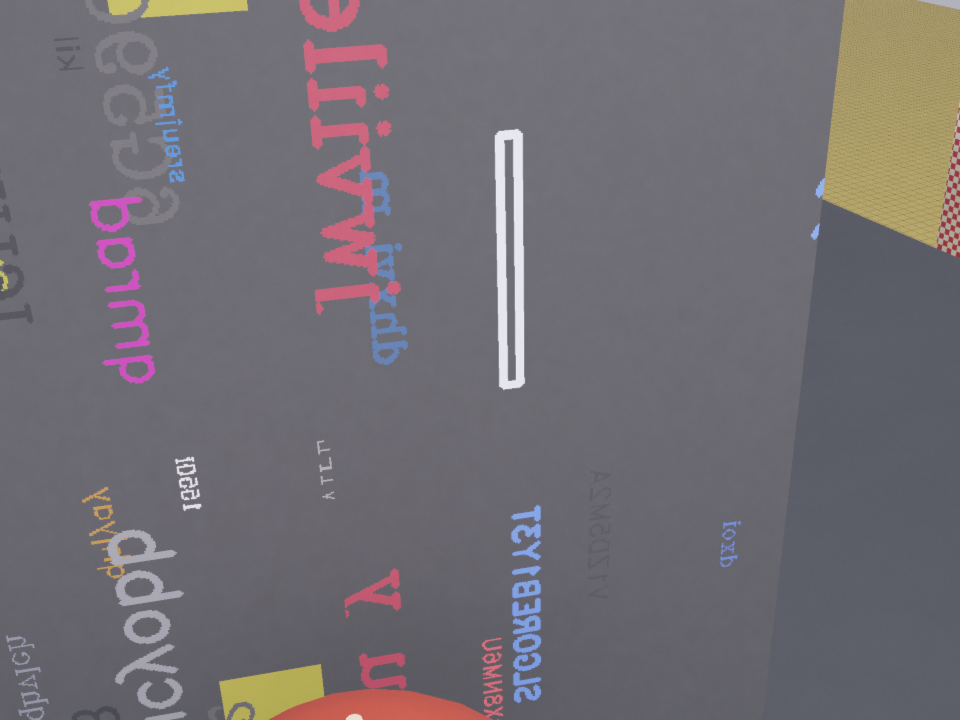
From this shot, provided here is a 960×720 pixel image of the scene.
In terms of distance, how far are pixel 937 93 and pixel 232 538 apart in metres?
4.32

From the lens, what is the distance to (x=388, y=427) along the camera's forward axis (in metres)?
0.23

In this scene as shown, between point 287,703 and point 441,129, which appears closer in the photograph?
point 441,129

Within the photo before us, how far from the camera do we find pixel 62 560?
8.77 inches

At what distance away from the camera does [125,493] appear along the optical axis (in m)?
0.22

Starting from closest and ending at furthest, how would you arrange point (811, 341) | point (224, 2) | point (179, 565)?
point (224, 2), point (179, 565), point (811, 341)

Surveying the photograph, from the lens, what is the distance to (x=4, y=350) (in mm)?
202

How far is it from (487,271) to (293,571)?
0.07 meters

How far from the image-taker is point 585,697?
10.58 inches

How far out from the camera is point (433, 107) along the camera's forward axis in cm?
20.0

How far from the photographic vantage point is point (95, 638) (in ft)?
0.76

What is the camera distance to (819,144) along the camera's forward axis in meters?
0.22

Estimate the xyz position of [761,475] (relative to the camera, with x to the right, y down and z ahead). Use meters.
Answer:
(0.059, 0.024, 0.251)

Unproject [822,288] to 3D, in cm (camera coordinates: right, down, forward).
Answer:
(14.5, -3.0, 50.7)

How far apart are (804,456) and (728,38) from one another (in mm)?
214

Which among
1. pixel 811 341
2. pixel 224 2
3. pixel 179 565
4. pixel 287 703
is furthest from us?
pixel 811 341

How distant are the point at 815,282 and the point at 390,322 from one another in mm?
338

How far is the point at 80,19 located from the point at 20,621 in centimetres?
11.4

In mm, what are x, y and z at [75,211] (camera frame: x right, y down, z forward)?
(-66, -24, 194)

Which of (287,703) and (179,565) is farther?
(287,703)

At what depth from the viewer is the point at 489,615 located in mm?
252

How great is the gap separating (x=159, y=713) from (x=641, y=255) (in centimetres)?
13.4

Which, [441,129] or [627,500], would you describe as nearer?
[441,129]
